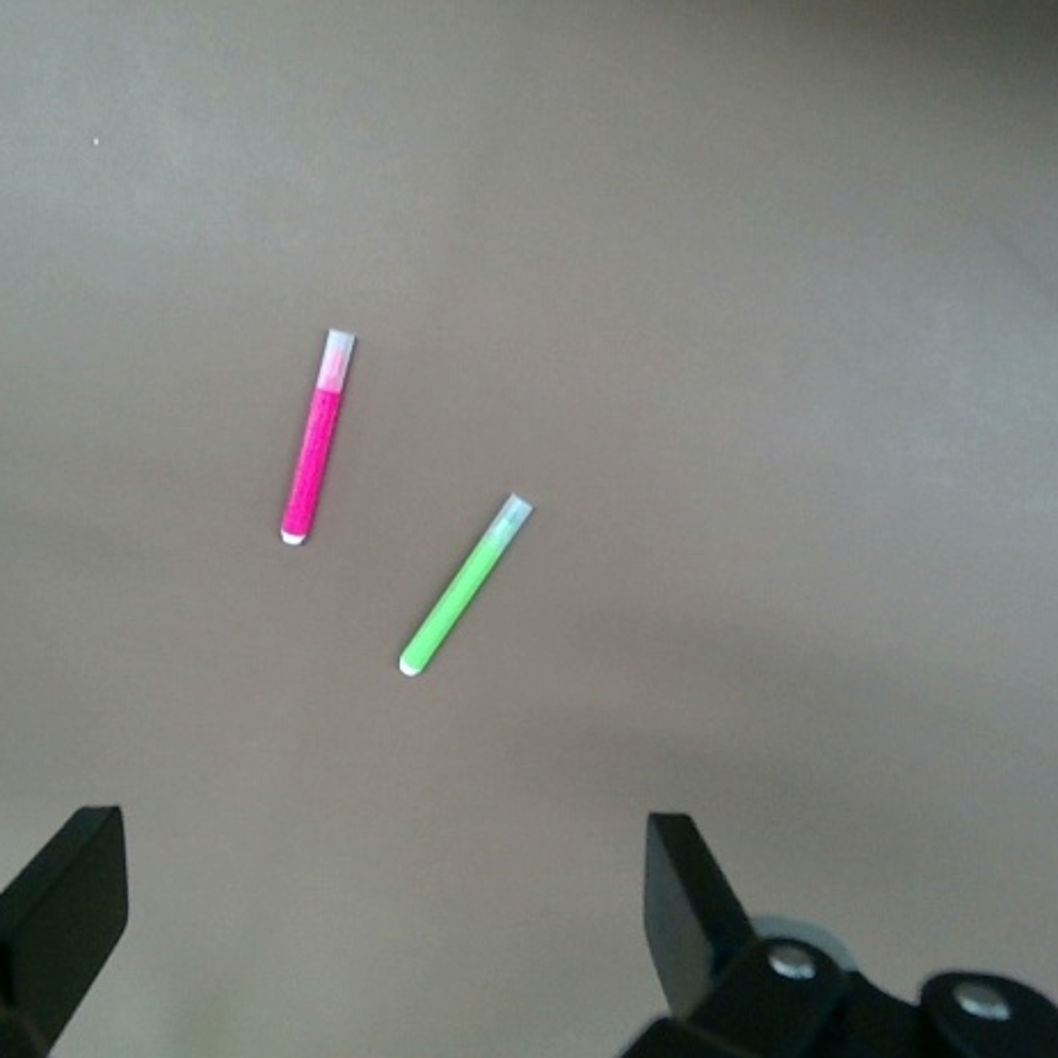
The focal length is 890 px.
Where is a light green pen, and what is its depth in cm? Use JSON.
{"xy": [485, 554], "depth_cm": 54.6}
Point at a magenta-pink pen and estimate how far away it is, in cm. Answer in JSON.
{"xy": [298, 519], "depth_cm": 54.8}
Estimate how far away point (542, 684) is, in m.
0.568
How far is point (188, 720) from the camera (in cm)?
58.0
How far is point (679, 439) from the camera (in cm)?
53.9
